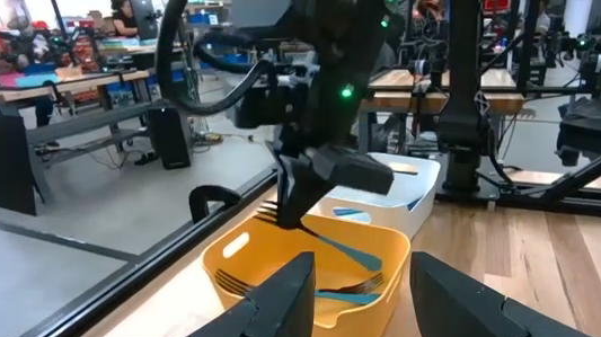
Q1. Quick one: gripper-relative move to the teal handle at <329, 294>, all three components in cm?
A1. 1.6 cm to the left, 19.0 cm down and 27.2 cm forward

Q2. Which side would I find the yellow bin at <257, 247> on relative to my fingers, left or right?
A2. left

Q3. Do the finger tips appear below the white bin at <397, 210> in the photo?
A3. yes

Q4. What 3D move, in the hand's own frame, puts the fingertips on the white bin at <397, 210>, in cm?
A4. 7.0 cm to the right, 11.0 cm down and 34.2 cm forward

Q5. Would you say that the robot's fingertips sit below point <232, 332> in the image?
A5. no

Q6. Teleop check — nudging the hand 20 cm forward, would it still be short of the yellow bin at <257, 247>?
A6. yes

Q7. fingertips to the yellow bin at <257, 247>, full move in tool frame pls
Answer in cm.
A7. 10.8 cm to the left, 15.3 cm down and 32.2 cm forward

